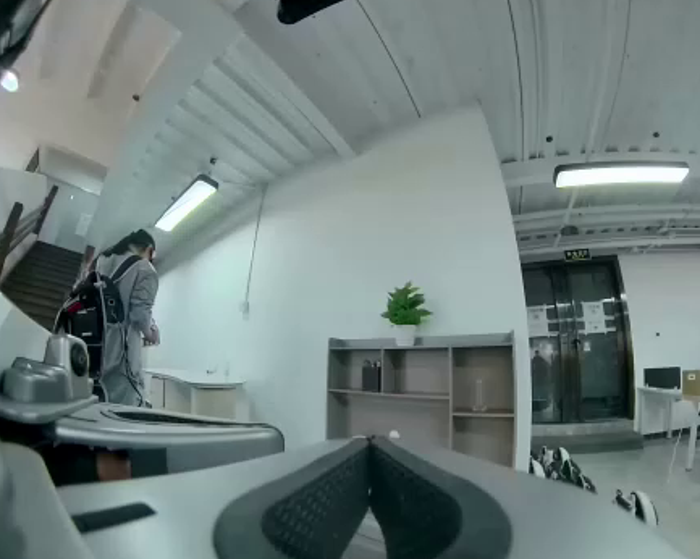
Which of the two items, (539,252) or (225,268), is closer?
(225,268)

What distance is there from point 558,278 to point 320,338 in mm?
3531

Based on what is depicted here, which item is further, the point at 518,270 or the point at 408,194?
the point at 408,194

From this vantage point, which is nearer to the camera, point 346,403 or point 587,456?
point 346,403

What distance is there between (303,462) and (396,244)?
1.314 m

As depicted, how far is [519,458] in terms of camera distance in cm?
68.7

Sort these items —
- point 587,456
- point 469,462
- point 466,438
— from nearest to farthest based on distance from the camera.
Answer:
point 469,462 → point 466,438 → point 587,456

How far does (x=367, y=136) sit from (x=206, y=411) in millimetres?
2174

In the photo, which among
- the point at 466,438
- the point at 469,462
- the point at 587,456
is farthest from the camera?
the point at 587,456

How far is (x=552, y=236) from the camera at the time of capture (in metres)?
2.647

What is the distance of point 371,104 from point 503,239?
1.326m

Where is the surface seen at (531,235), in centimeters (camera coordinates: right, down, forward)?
(240.7, -68.3, 280.6)

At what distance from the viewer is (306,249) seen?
5.655 ft

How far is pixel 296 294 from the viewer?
1648 mm

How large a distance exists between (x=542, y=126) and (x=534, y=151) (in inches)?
10.31

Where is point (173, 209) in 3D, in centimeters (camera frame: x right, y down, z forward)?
(-162.2, -68.8, 204.4)

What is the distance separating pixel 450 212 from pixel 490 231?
0.241 meters

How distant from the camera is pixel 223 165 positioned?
6.925 ft

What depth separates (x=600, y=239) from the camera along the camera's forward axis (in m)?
2.300

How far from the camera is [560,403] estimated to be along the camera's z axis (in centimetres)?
231.6

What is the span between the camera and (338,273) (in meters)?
1.495

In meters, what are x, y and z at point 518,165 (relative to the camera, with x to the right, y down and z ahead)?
(1.396, -1.033, 1.763)

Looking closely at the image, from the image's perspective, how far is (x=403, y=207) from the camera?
1.387m
